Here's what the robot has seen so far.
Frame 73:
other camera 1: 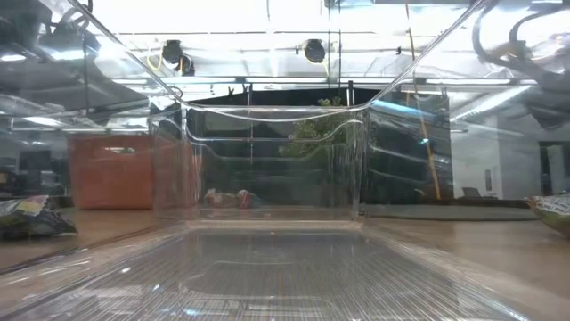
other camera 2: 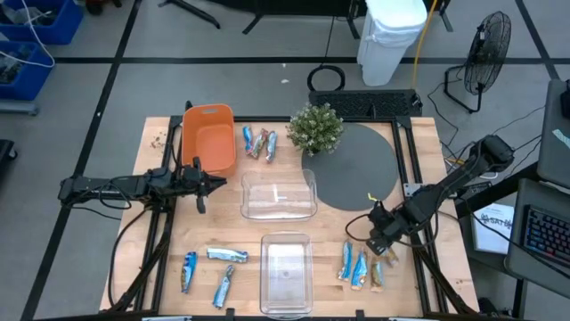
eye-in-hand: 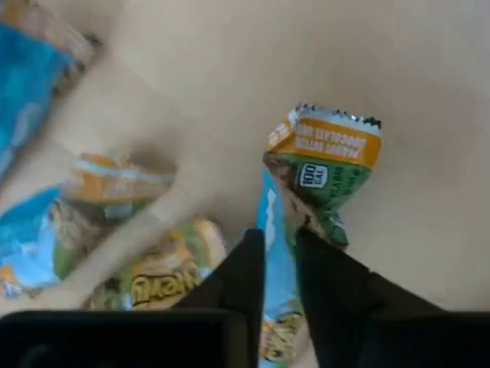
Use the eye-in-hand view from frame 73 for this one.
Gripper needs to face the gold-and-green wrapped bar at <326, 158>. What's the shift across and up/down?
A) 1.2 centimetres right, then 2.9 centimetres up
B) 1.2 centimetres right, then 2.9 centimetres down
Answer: A)
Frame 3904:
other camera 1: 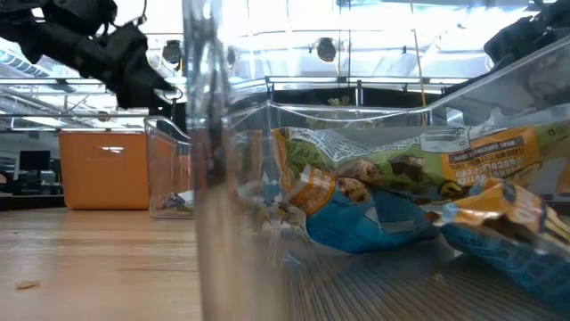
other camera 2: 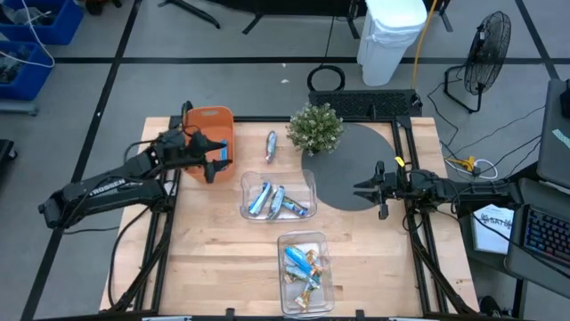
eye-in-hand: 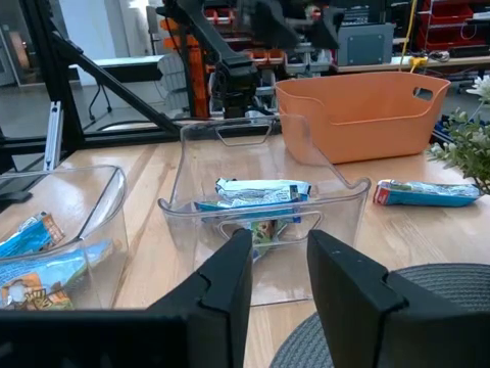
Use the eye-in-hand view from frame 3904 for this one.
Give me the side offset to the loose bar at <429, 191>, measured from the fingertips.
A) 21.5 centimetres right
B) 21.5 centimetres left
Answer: A)
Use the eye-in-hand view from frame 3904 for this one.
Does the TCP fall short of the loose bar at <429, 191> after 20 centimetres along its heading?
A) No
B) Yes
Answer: B)
